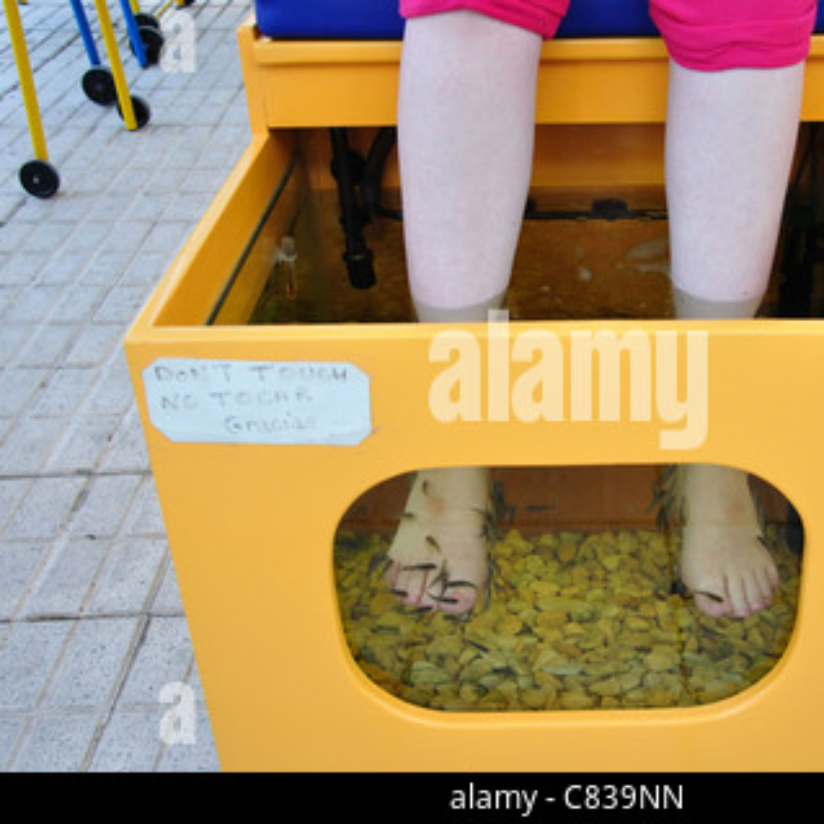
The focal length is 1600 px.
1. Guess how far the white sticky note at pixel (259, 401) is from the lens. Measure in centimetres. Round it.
105 centimetres
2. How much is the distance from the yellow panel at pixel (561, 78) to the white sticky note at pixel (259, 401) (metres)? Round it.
0.42 metres
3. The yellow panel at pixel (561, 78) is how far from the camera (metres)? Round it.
1.31 metres
